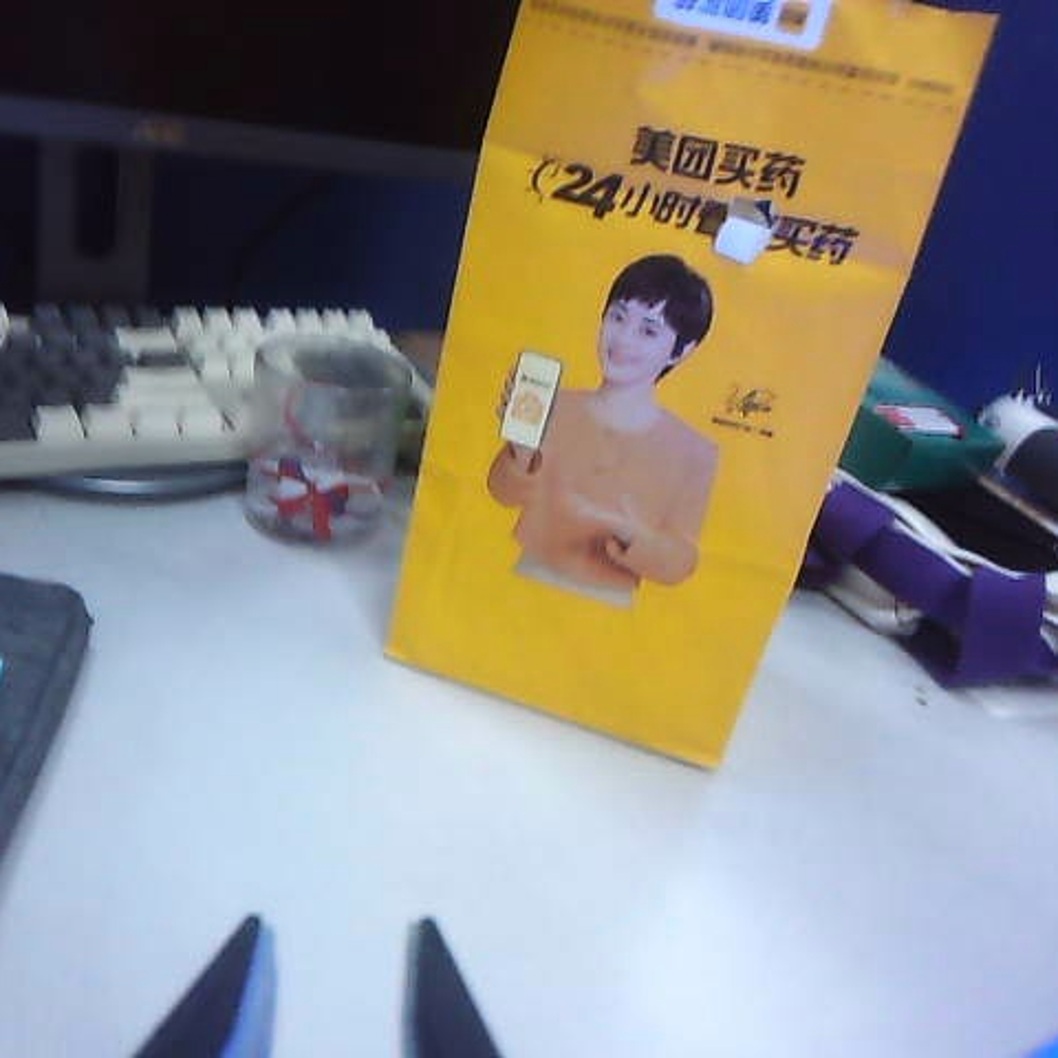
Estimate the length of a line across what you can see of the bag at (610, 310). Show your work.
True size: about 14.8 cm
Opposite edges: (463, 259), (861, 398)
Size in pixels = sqrt((861 - 463)^2 + (398 - 259)^2) = 422 px
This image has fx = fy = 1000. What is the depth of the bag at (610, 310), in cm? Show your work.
Distance from the camera = focal length * true size / size in pixels = 1000 * 14.8 / 422 = 35.1 cm
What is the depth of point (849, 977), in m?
0.329
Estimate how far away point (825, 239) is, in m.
0.328
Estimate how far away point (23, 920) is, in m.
0.290
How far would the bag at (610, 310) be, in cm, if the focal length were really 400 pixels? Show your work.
Distance from the camera = focal length * true size / size in pixels = 400 * 14.8 / 422 = 14.0 cm
